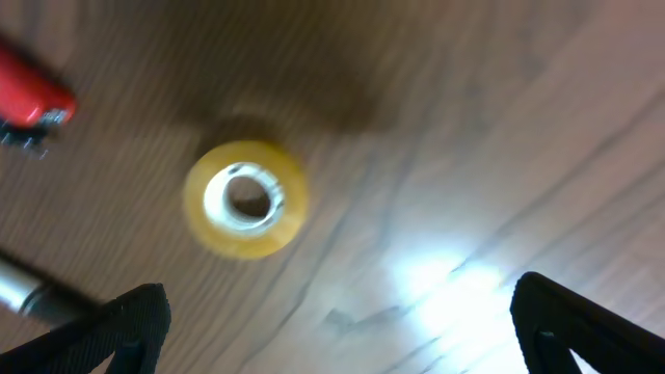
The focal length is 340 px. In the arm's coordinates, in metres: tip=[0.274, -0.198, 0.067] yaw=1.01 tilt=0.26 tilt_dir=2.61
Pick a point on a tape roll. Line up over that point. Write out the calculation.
Tape roll: pixel (241, 235)
Spot straight below the gripper: (331, 227)
Gap right in the picture ≈ -0.043 m
Gap up in the picture ≈ 0.000 m
Picture right, in the arm's axes = (cos(yaw), sin(yaw)) = (cos(1.01), sin(1.01)) = (0.532, 0.847)
Picture up, in the arm's axes = (-sin(yaw), cos(yaw)) = (-0.847, 0.532)
Move = gap right × picture right + gap up × picture up = -0.043 × (0.532, 0.847) + 0.000 × (-0.847, 0.532) = (-0.023, -0.036) m
Target = tip + move = (0.274, -0.198) + (-0.023, -0.036) = (0.251, -0.234) m
Length of the move = √((-0.023)² + (-0.036)²) = 0.043 m
Lined up before moving (within 0.02 m)? 0.043 ≥ 0.02, so no
